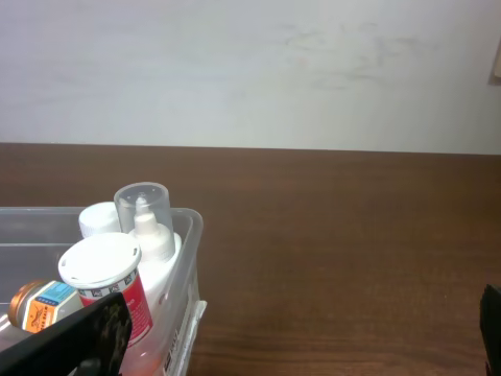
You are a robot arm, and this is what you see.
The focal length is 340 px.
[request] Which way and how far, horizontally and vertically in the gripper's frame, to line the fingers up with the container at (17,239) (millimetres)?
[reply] 221 millimetres left and 80 millimetres down
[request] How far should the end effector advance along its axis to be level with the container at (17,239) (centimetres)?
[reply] about 15.4 centimetres
